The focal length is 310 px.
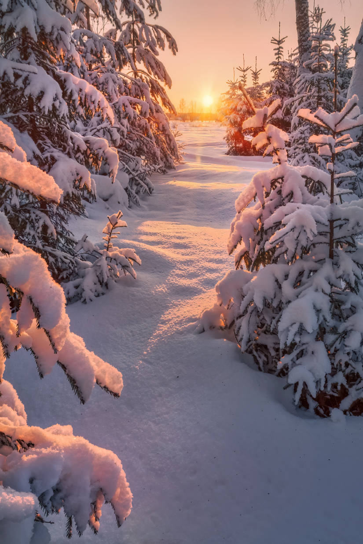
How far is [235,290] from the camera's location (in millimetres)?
2654

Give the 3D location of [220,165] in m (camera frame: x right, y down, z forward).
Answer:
(1.61, -4.43, 12.70)

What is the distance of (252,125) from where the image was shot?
7.45 ft

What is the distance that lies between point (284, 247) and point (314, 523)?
1.63 meters

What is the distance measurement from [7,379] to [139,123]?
7.90 m

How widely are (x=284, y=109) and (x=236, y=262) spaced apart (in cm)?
603

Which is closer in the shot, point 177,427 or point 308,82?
point 177,427

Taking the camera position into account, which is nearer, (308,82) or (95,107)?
(95,107)

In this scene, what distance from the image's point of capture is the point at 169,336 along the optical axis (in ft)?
10.0

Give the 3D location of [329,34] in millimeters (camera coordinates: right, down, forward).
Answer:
(6535, -10484, 13500)

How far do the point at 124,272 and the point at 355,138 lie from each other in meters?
4.63

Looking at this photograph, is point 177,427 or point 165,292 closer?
point 177,427

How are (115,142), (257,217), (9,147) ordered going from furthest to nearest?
(115,142), (257,217), (9,147)

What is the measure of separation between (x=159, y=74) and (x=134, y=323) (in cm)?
872

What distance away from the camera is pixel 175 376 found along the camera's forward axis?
8.54 ft

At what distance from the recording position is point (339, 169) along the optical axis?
5.69 m

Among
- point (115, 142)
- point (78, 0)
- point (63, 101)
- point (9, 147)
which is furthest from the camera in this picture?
point (78, 0)

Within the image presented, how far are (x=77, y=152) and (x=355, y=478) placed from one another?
3939 mm

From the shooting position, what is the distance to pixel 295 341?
2.04 metres

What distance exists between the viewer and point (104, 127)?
20.2 ft

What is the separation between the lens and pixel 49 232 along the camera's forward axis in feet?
11.1

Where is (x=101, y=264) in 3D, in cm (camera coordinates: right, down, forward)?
(-95, -9, 362)

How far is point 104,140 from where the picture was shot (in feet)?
11.2
